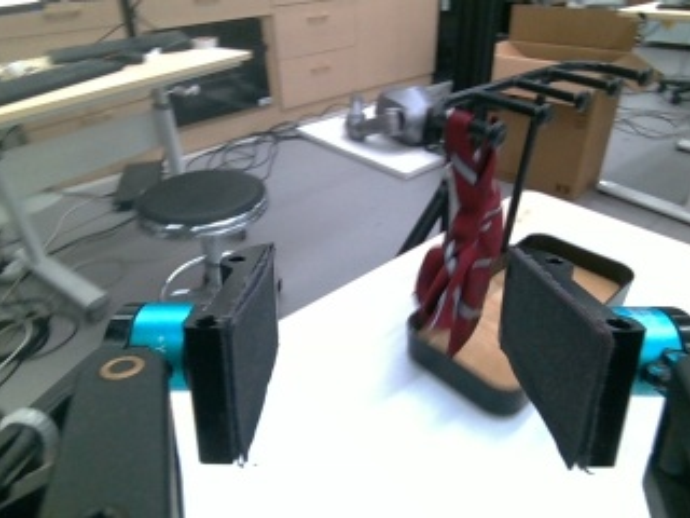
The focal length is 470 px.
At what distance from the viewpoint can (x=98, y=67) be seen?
1251 mm

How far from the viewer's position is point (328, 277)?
1514mm

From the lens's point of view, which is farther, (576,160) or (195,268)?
(576,160)

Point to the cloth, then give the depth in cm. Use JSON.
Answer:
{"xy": [464, 244], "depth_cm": 27.4}

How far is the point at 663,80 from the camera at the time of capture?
10.263ft

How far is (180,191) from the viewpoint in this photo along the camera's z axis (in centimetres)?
113.7

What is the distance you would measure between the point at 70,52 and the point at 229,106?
117.2cm

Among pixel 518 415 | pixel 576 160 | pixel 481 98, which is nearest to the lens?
pixel 481 98

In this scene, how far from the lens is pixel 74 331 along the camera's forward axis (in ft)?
4.48

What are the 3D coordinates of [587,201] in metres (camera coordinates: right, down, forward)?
(0.989, -0.233, 1.901)

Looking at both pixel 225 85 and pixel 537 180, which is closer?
pixel 537 180

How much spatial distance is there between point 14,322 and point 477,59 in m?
1.51

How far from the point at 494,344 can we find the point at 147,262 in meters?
1.52

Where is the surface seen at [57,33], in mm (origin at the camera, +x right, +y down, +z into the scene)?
(-1176, -921, 1896)

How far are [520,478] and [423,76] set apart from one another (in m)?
3.48

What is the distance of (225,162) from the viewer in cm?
234.5

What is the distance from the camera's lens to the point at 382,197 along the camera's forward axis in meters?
1.97

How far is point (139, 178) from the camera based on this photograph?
213.4 cm
